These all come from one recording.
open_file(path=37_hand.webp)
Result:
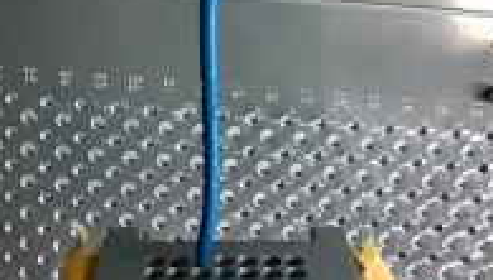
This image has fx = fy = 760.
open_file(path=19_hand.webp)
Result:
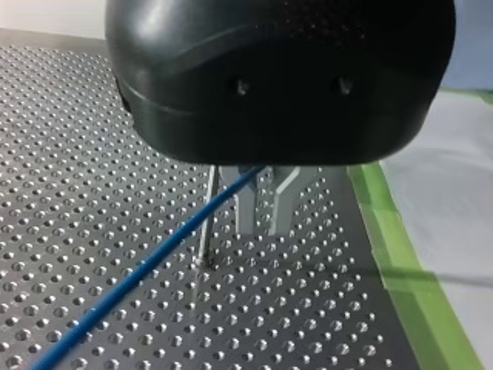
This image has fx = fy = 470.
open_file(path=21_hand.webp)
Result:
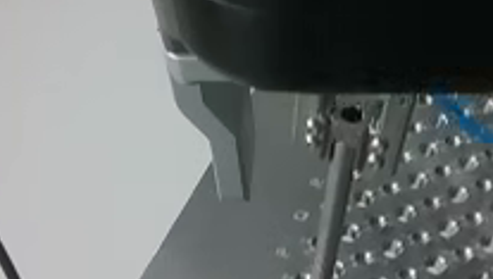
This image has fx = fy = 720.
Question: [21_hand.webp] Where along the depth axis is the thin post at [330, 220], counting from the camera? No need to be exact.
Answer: 232 millimetres

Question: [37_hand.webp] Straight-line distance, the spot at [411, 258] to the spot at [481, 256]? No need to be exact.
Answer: 44 millimetres

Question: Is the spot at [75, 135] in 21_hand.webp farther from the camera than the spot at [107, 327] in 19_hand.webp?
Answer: Yes

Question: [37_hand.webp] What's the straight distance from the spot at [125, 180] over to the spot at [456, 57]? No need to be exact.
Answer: 205 millimetres

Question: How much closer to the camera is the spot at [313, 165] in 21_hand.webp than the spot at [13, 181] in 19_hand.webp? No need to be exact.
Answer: 86 millimetres

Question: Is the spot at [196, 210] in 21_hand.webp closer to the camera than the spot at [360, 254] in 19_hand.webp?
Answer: Yes

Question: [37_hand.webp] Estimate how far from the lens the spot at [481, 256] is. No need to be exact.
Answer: 478 millimetres

